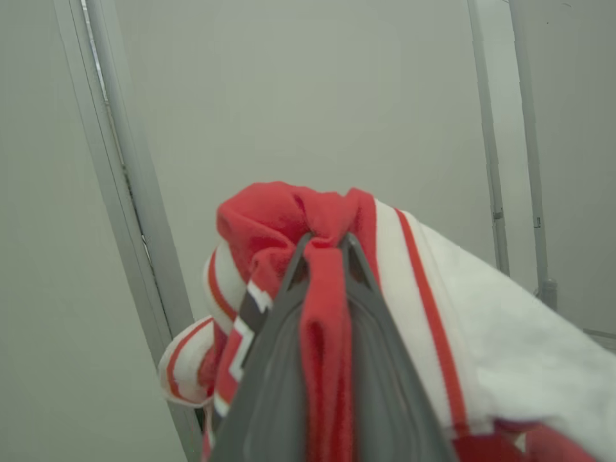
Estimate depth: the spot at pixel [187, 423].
about 493 mm
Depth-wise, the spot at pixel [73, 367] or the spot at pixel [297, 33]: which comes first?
the spot at pixel [73, 367]
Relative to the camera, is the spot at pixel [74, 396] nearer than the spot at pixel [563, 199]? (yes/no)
yes
